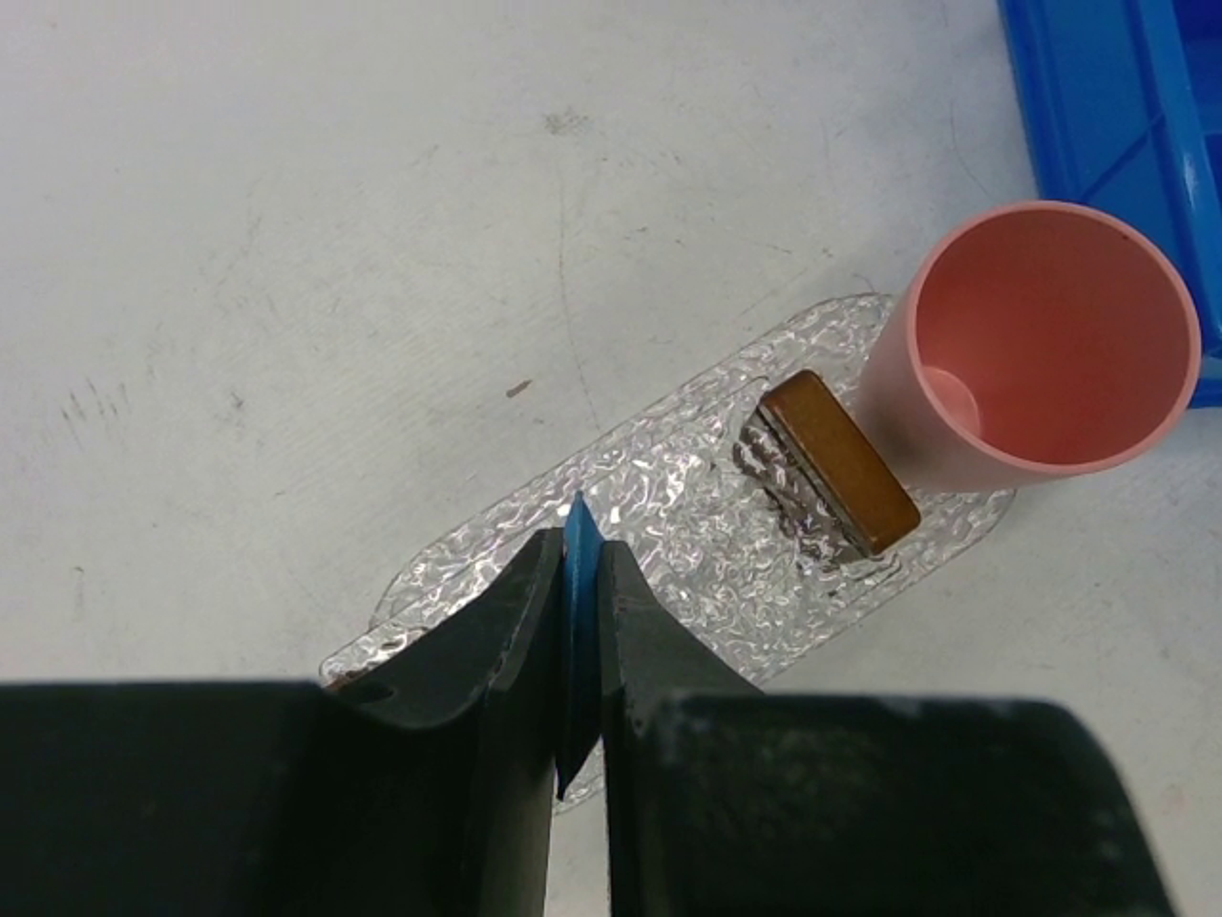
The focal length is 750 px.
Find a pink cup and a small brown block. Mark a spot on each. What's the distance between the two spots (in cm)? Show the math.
Pink cup: at (1041, 344), depth ~ 25.4 cm
Small brown block: at (839, 463), depth ~ 22.5 cm
Offset across the image ~ 8.9 cm
Depth offset = 25.4 - 22.5 = 2.9 cm
Total distance = sqrt(offset across the image**2 + depth offset**2) = sqrt(8.9**2 + 2.9**2) = 9.4 cm
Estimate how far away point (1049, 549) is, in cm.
29.8
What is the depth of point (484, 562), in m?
0.308
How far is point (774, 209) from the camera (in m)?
0.332
